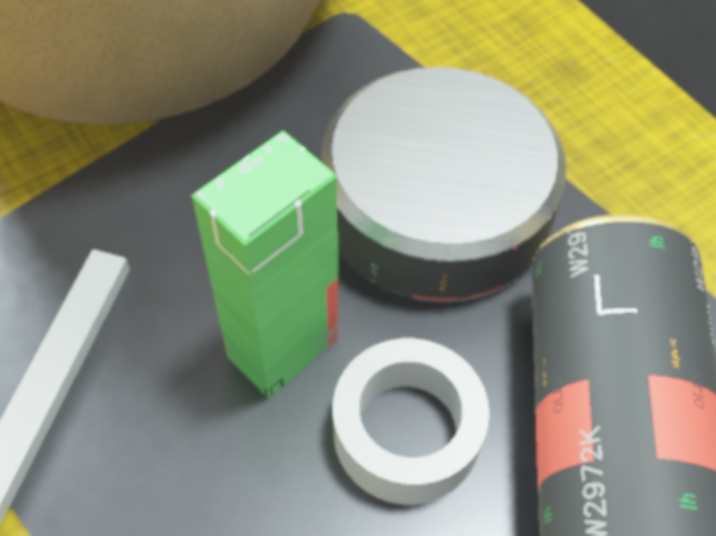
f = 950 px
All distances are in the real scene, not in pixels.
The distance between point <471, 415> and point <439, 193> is 7.4 centimeters.
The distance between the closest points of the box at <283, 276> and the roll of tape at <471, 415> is 1.6 centimeters.
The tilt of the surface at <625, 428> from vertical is 72°.
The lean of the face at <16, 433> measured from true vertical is 90°.
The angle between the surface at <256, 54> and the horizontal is 69°.
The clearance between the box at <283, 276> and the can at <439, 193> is 2.2 centimeters.
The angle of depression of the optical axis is 58°.
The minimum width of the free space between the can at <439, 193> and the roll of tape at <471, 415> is 2.3 centimeters.
